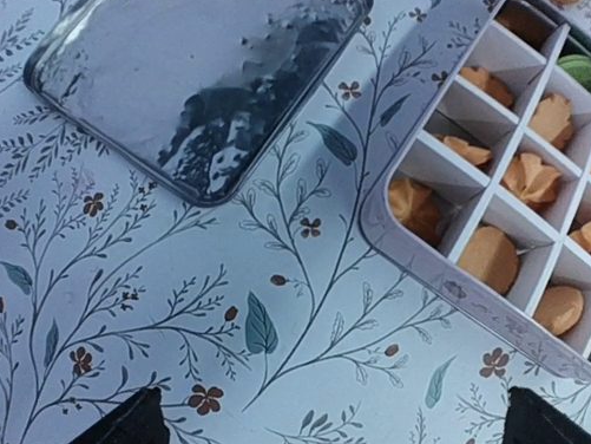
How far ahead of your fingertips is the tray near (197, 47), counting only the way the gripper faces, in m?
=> About 0.189m
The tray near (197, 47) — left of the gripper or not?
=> Yes
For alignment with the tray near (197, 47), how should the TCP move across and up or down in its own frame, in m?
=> 0.087m left, 0.082m up
